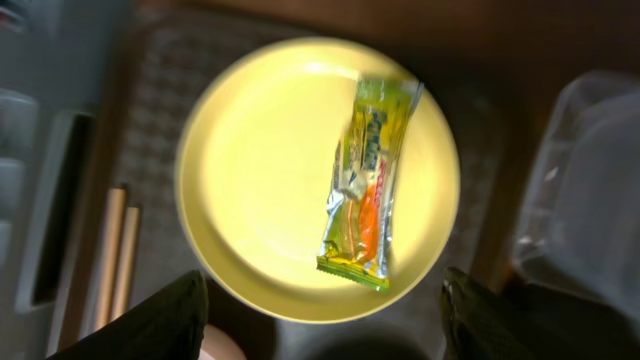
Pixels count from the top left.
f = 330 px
Question: camera to the surface at column 369, row 73 distance pls
A. 21 centimetres
B. 37 centimetres
Answer: A

Question: camera to the surface at column 410, row 168 distance pls
A. 22 centimetres
B. 5 centimetres
C. 11 centimetres
D. 45 centimetres
Answer: A

Question: camera to the surface at column 286, row 85 distance pls
A. 22 centimetres
B. 43 centimetres
Answer: A

Question: camera to the surface at column 70, row 229 distance pls
A. 40 centimetres
B. 15 centimetres
C. 9 centimetres
D. 25 centimetres
Answer: D

Question: camera to the surface at column 405, row 56 distance pls
A. 16 centimetres
B. 32 centimetres
C. 22 centimetres
D. 11 centimetres
Answer: C

